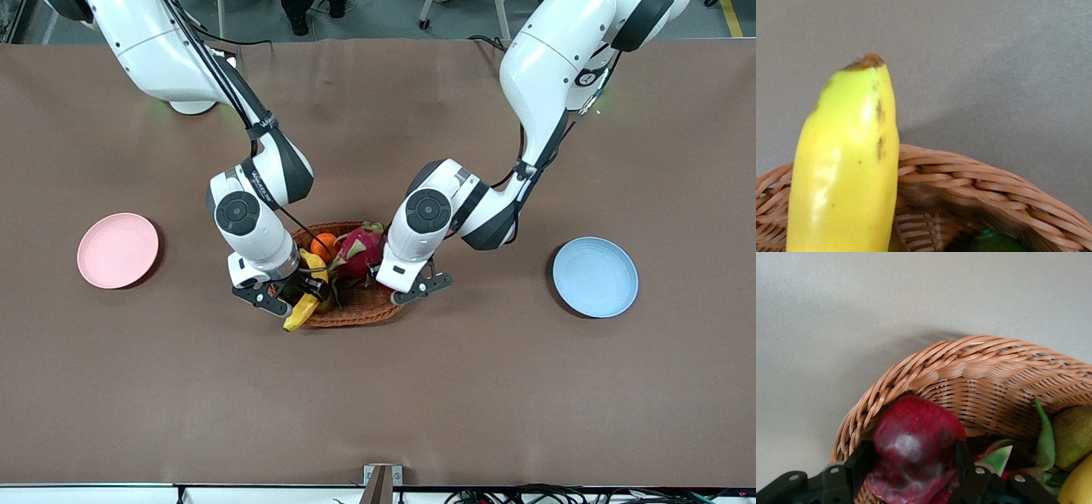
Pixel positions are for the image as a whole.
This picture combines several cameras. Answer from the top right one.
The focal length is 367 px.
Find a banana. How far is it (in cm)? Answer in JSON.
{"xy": [844, 219], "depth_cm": 11.6}
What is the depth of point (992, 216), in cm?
16.6
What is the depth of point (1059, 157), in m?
0.205
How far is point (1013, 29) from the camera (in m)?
0.203
